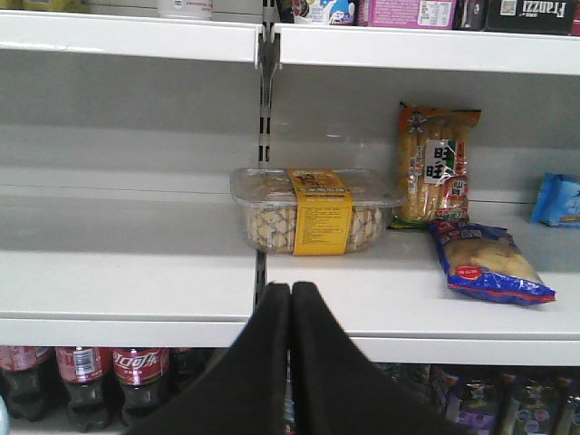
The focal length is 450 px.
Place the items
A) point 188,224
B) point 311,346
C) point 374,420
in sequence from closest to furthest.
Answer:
point 374,420, point 311,346, point 188,224

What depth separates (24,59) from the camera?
71.2cm

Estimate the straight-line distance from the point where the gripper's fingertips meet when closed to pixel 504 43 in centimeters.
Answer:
34.1

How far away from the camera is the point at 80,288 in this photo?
52.6 centimetres

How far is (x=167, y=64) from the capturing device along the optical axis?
71.2cm

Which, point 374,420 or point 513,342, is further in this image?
point 513,342

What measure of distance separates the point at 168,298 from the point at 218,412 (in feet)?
1.560

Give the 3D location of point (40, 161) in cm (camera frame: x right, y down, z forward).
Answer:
(-42.3, -7.0, 77.0)

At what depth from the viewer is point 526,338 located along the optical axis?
0.480 meters

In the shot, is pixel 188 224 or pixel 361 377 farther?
pixel 188 224

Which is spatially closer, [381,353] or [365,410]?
[365,410]

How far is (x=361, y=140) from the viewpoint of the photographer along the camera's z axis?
2.515 ft

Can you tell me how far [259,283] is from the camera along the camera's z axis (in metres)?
0.565

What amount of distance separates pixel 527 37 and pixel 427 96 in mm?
375

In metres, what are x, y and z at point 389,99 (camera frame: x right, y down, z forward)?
(0.164, -0.171, 0.741)

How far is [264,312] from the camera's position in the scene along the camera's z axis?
98 mm

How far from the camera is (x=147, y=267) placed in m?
0.578

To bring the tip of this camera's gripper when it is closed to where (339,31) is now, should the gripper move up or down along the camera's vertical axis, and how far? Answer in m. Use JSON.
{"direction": "up", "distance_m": 0.167}

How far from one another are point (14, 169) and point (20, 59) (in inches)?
7.28

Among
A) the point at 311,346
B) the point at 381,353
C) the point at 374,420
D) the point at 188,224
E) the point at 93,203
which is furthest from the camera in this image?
the point at 93,203

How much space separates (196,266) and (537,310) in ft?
1.353

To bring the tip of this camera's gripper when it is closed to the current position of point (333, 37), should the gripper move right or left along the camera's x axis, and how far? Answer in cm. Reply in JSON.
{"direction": "right", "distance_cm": 3.5}

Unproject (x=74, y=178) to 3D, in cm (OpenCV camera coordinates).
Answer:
(-37.0, -4.1, 78.2)

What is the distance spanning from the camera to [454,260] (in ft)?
1.856

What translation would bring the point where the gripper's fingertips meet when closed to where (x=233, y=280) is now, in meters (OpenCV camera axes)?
(-0.069, 0.066, 0.436)

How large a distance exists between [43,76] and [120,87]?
120 mm

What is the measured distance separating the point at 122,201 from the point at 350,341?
0.766 metres
